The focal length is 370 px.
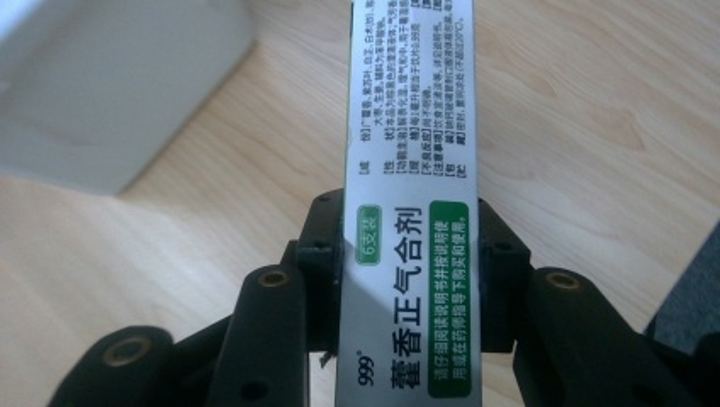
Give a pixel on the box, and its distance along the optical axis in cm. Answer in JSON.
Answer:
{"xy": [411, 109], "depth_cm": 8.3}

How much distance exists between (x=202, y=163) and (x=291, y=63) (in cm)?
9.5

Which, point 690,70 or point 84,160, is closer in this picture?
point 84,160

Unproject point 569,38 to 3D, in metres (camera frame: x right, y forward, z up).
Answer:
(0.150, 0.262, 0.118)

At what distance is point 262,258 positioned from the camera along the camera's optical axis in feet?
0.79

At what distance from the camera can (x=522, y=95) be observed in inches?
10.07

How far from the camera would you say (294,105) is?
261 millimetres

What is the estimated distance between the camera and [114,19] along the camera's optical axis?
0.545 ft

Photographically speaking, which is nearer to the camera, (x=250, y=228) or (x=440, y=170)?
(x=440, y=170)

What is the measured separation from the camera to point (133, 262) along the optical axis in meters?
0.24

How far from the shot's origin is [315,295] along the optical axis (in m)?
0.08

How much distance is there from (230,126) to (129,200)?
85 millimetres

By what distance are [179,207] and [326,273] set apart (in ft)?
0.68

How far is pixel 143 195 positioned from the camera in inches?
9.94

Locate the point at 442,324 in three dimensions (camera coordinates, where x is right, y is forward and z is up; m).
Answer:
(0.017, 0.074, -0.025)

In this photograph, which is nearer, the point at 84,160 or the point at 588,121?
the point at 84,160

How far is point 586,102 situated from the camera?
0.829ft

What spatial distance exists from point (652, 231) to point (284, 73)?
26.9 centimetres
